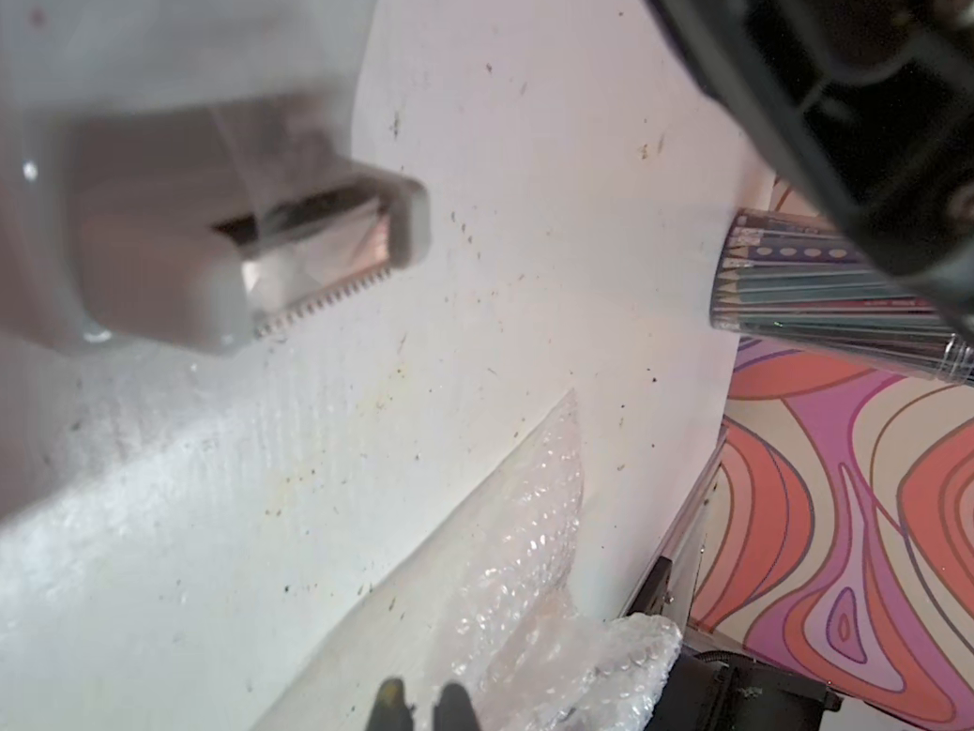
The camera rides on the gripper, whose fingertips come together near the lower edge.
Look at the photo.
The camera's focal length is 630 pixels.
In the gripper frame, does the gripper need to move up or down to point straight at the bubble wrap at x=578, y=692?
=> Go down.
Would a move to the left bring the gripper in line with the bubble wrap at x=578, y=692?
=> no
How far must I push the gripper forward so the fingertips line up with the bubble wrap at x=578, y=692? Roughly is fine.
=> Estimated 0.10 m.
